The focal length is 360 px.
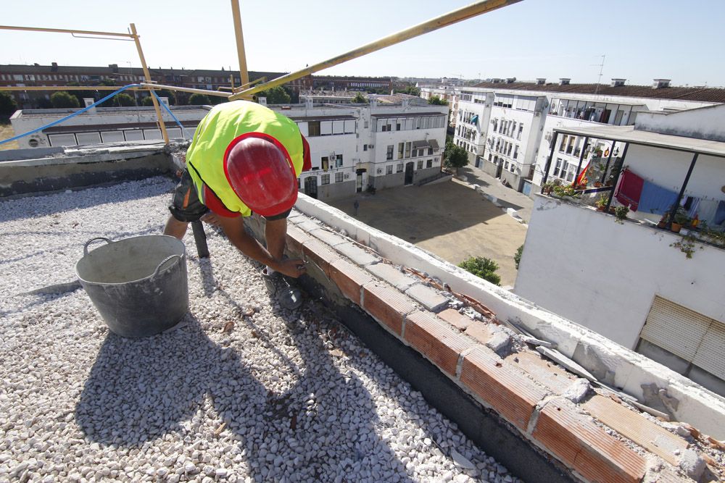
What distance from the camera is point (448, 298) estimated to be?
2520 millimetres

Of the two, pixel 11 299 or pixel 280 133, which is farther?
pixel 11 299

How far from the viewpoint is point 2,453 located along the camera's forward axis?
1.95 metres

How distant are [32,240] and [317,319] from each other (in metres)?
4.07

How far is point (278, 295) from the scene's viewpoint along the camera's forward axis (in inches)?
125

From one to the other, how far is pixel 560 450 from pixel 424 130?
29397 millimetres

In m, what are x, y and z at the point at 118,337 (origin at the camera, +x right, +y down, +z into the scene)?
(-1.92, 0.76, 2.83)

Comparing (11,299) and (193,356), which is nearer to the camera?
(193,356)

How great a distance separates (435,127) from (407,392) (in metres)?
29.7

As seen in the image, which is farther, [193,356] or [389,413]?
[193,356]

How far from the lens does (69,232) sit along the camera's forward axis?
4.71 metres

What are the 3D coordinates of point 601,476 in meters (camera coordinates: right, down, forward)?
(0.97, 0.95, 1.46)

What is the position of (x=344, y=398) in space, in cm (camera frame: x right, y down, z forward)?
(-11, 101, 231)

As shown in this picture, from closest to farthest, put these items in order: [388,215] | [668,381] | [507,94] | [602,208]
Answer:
[668,381], [602,208], [388,215], [507,94]

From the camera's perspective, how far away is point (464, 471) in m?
1.89

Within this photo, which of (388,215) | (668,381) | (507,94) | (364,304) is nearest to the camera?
(668,381)

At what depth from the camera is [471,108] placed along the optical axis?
121ft

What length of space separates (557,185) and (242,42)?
9.12 metres

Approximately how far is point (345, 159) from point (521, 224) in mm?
12810

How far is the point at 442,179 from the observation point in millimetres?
31844

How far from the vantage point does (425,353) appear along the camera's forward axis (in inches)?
85.0

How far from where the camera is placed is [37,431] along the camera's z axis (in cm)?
211

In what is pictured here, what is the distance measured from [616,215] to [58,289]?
10777 mm
